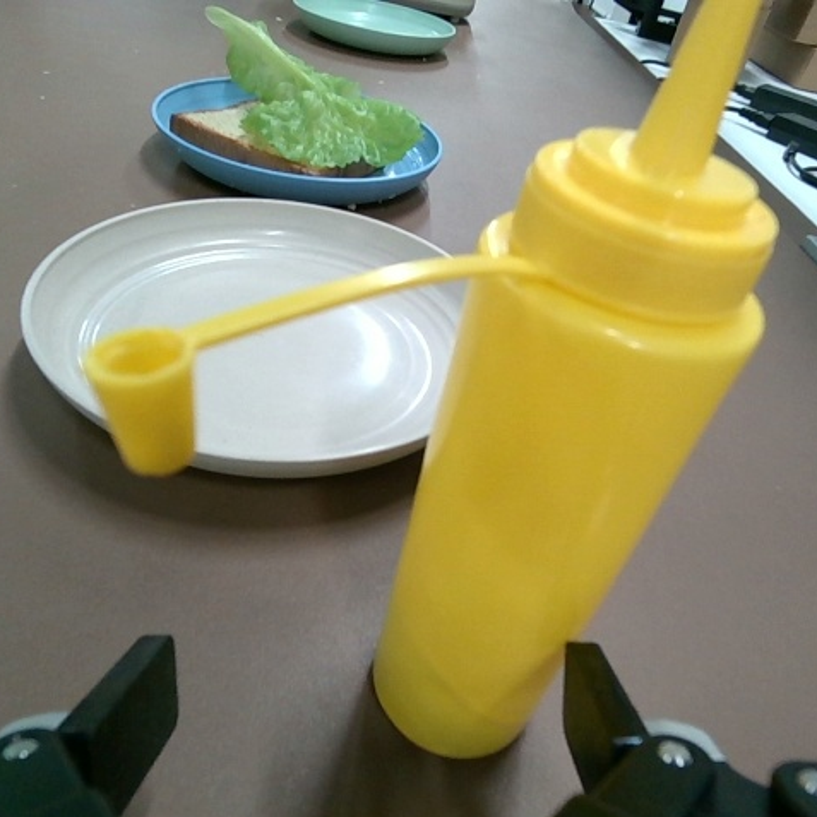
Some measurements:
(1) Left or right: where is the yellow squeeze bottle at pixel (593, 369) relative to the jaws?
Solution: That's right.
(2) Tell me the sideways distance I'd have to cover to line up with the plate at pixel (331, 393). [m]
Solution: Roughly 0.024m to the left for the plate at pixel (331, 393).
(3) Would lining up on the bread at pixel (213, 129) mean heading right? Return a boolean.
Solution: false
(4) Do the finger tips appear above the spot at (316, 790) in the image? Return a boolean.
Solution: True.
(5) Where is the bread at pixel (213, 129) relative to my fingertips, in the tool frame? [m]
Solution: In the end effector's own frame, reaching the bread at pixel (213, 129) takes a move of 0.120m to the left, 0.211m up and 0.288m forward.
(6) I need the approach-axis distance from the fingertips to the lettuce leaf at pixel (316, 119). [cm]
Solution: The lettuce leaf at pixel (316, 119) is 29.1cm ahead.
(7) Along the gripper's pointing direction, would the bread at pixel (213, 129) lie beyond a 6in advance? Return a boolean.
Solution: true
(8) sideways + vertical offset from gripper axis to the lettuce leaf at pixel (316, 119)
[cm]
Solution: To line the gripper up with the lettuce leaf at pixel (316, 119) in its own frame, it should move 5.4cm to the left and 21.8cm up.
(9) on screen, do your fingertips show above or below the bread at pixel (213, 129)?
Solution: In the photo, the fingertips are below the bread at pixel (213, 129).
